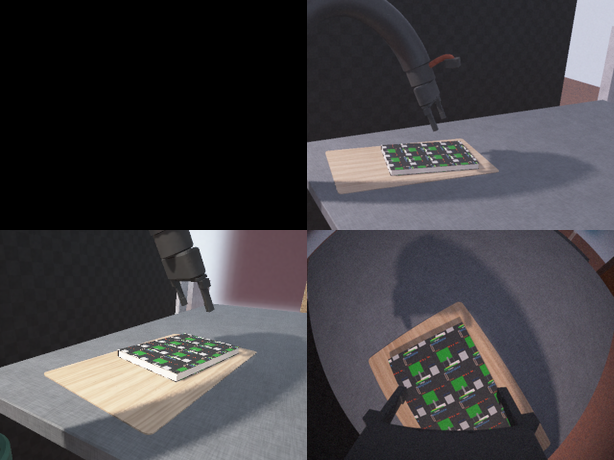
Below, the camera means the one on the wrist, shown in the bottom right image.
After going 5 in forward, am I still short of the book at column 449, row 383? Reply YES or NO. NO
